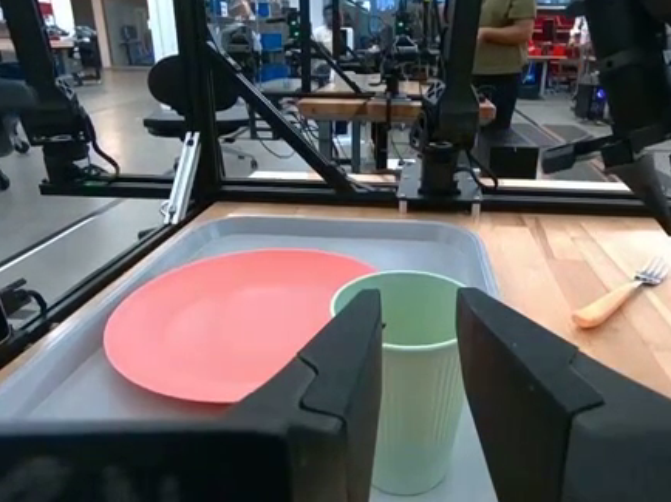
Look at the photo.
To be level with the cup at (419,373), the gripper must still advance 11.2 cm.
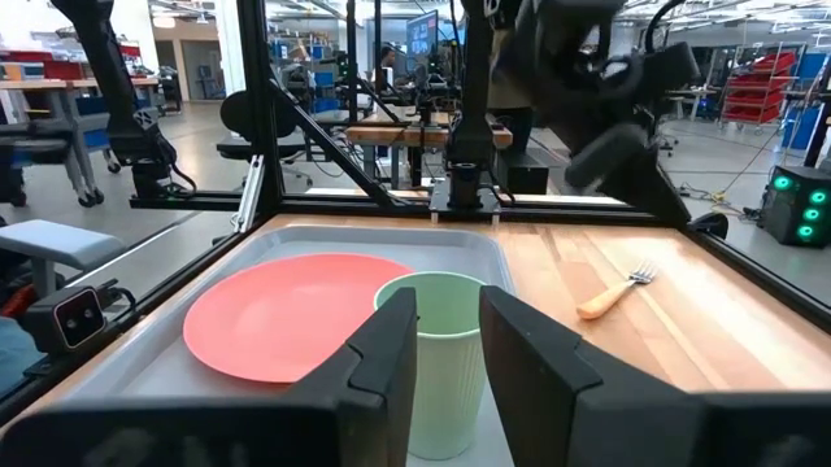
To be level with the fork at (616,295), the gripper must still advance 33.9 cm.
